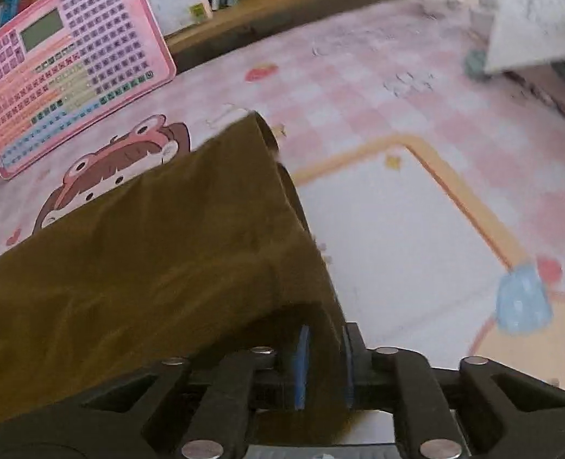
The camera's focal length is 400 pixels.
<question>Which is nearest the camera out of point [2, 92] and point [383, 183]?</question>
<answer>Point [383, 183] is the nearer one.</answer>
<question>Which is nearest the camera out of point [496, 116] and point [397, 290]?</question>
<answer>Point [397, 290] is the nearer one.</answer>
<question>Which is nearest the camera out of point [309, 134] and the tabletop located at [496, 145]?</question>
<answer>The tabletop located at [496, 145] is the nearer one.</answer>
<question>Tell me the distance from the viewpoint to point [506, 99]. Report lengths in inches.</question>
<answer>10.7 inches from the camera.</answer>
